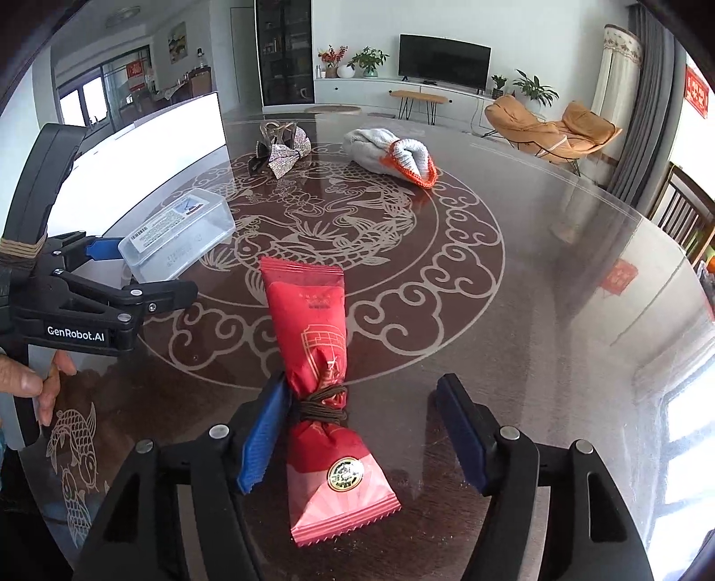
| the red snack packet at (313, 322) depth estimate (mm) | 104 |
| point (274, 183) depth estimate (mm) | 251 |
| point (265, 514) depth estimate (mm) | 85 |
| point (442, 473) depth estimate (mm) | 97 |
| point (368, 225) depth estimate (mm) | 201 |
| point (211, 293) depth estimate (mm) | 159 |
